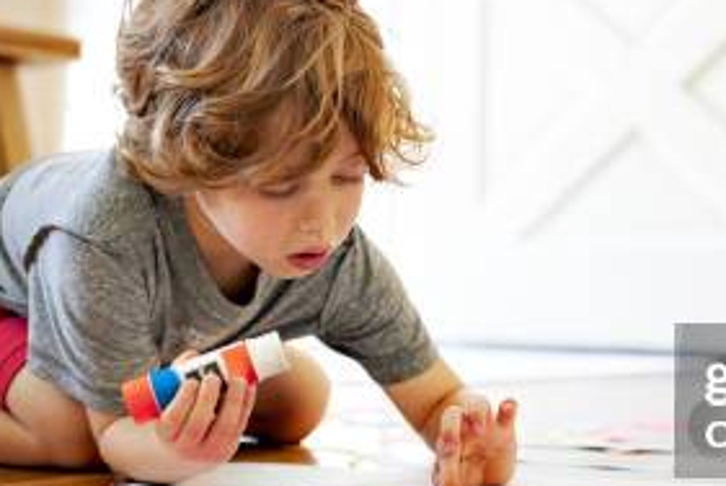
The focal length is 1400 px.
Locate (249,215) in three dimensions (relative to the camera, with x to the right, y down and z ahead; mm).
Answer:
(-77, -19, 982)

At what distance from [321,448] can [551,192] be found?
1489mm

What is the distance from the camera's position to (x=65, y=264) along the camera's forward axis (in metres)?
1.03

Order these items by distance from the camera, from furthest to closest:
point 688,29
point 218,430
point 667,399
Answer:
1. point 688,29
2. point 667,399
3. point 218,430

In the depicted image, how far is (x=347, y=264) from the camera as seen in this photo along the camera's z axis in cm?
116

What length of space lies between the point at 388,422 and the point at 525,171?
130 centimetres

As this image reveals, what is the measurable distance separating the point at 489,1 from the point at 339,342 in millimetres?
1687

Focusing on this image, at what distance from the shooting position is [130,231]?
1.05m

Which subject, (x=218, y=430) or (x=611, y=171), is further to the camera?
(x=611, y=171)

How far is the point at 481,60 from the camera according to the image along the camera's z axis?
277 centimetres

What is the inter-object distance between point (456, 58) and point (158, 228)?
5.88 ft

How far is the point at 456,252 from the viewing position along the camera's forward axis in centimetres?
278

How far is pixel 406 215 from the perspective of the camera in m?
3.17

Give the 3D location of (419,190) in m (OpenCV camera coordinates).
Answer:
(0.12, -0.11, 2.85)

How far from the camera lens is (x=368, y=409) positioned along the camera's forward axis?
1.60 meters

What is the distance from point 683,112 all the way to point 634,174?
15cm

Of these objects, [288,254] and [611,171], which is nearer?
[288,254]

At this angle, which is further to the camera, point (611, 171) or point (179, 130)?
point (611, 171)

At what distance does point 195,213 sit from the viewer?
3.60 ft

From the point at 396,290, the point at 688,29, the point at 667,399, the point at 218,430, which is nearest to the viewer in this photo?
the point at 218,430

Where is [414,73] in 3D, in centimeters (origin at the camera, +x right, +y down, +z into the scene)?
(11, -35, 290)

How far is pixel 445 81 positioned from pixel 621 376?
3.07 feet

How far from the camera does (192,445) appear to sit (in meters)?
0.91
